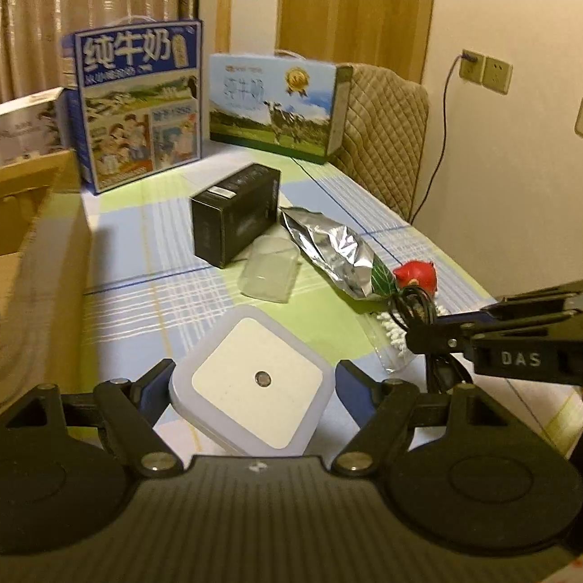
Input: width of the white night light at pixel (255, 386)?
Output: About 6.0 cm.
